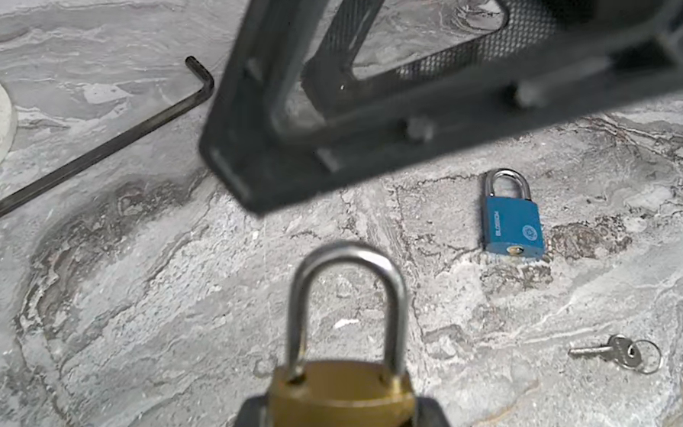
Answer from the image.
Say whether pixel [235, 319] sits closer to the lens than pixel [600, 220] does.
(a) Yes
(b) No
a
I'd like the distance from the camera to pixel [569, 275].
(a) 26 inches
(b) 50 inches
(c) 13 inches
c
Estimate, in the real 3D scene, the distance from pixel [569, 275] to pixel [465, 261].
(a) 7 inches
(b) 3 inches
(c) 4 inches
b
What distance is pixel [140, 133] from the camera at?
(a) 22 inches
(b) 15 inches
b
Depth estimate for pixel [12, 418], please.
(a) 102 inches
(b) 11 inches
(c) 23 inches
(d) 48 inches
b
